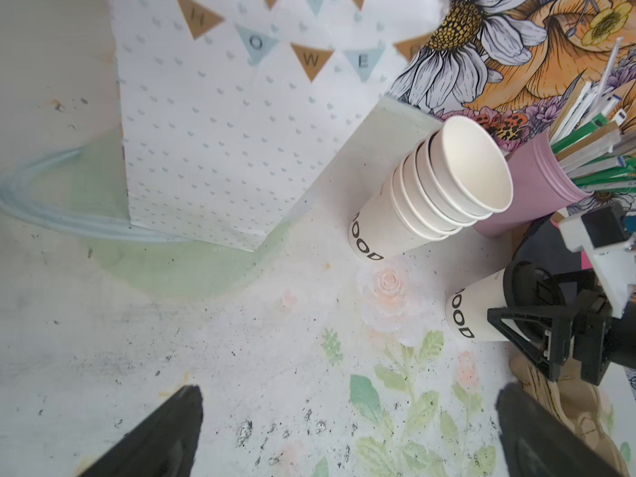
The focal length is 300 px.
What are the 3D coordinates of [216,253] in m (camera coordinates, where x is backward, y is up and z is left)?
(-0.301, -0.012, 0.093)

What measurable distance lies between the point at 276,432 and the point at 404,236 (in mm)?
205

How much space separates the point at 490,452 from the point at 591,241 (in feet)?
0.848

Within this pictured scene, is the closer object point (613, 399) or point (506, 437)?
point (506, 437)

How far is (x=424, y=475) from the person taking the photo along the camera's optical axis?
30.7 cm

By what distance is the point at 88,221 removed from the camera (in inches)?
10.62

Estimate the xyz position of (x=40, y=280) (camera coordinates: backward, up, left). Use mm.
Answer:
(-246, -28, 198)

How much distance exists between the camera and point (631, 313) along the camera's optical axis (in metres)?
0.247

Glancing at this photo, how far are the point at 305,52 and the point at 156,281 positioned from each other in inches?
8.68

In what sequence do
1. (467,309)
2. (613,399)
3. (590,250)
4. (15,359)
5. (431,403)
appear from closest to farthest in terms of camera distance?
1. (15,359)
2. (590,250)
3. (431,403)
4. (467,309)
5. (613,399)

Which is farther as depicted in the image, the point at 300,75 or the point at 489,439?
the point at 489,439

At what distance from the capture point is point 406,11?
4.36 inches

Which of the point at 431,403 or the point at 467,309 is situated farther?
the point at 467,309

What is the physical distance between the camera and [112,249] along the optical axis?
270 millimetres

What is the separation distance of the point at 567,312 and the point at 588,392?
0.226m

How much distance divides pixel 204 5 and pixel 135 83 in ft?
0.186

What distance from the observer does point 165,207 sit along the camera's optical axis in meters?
0.251

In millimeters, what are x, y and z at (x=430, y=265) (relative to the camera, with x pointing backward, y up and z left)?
(-407, -35, -157)

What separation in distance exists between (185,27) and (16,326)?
8.99 inches

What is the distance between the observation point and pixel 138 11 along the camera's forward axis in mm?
122

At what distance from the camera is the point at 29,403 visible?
0.223 m

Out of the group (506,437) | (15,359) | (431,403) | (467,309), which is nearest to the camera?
(506,437)

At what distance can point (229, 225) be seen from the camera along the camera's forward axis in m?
0.267
